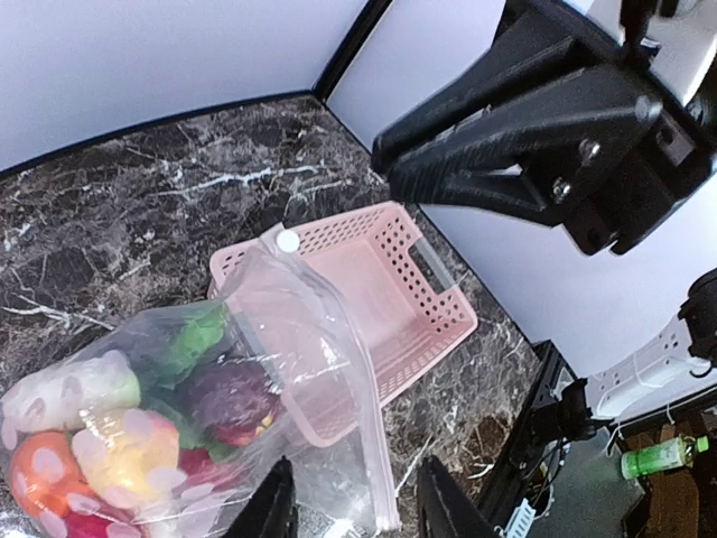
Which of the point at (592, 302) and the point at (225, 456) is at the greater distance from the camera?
The point at (592, 302).
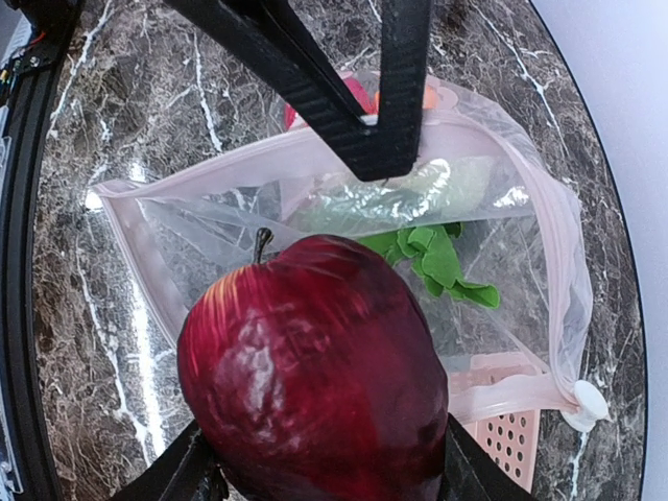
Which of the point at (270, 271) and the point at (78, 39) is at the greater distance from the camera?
The point at (78, 39).
